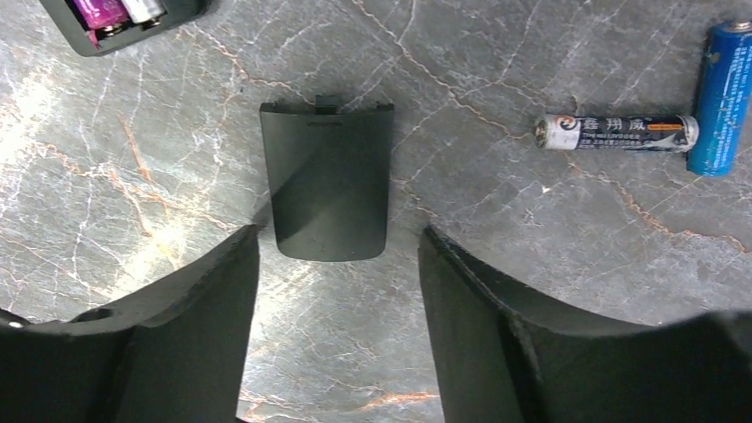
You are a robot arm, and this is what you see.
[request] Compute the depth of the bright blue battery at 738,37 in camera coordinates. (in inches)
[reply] 4.0 in
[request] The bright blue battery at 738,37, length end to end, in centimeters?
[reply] 4.2 cm
